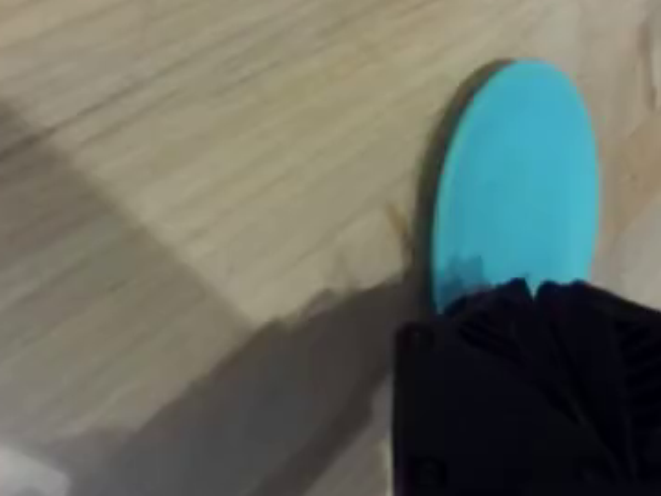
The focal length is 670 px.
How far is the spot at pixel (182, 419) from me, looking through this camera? 14.6 cm
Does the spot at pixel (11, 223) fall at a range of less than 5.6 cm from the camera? no
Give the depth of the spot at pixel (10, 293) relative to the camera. 11.8 cm
